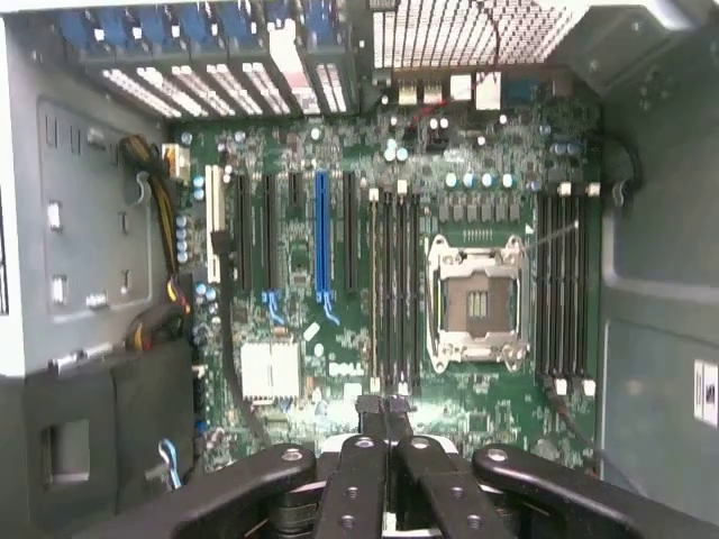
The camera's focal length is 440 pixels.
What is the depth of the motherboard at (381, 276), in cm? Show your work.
Actual size: about 30.5 cm
Edge pixels: (193, 278), (597, 274)
Size in pixels = sqrt((597 - 193)^2 + (278 - 274)^2) = 404 px
Depth = focal length * actual size / size in pixels = 440 * 30.5 / 404 = 33.2 cm
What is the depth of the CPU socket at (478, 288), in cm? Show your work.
Actual size: about 8.5 cm
Edge pixels: (478, 247), (478, 361)
Size in pixels = 361 - 247 = 114 px
Depth = focal length * actual size / size in pixels = 440 * 8.5 / 114 = 32.8 cm
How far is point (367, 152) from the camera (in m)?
0.332
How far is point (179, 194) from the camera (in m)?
0.340
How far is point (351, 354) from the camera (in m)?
0.340
